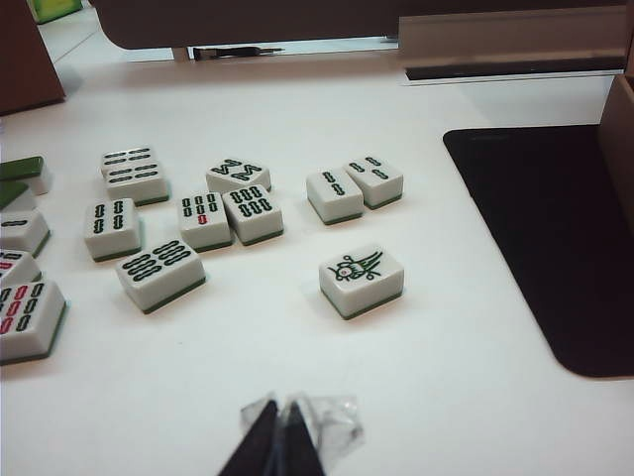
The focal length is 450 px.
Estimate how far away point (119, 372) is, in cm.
24.4
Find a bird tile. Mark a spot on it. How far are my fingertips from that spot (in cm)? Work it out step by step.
Where the fingertips would meet: pixel (281, 419), depth ≈ 9.5 cm
Bird tile: pixel (362, 281), depth ≈ 26.0 cm
Forward = object depth - fingertip depth = 26.0 - 9.5 = 16.5 cm
Right of the fingertips ≈ 3.0 cm
Down from the fingertips ≈ -1.4 cm
Total distance = √(forward² + right² + down²) = √(16.5² + 3.0² + (-1.4)²) = 16.8 cm
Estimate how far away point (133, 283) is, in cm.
26.6
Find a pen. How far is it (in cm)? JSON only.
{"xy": [239, 51], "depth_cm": 68.9}
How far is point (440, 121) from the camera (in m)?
0.479
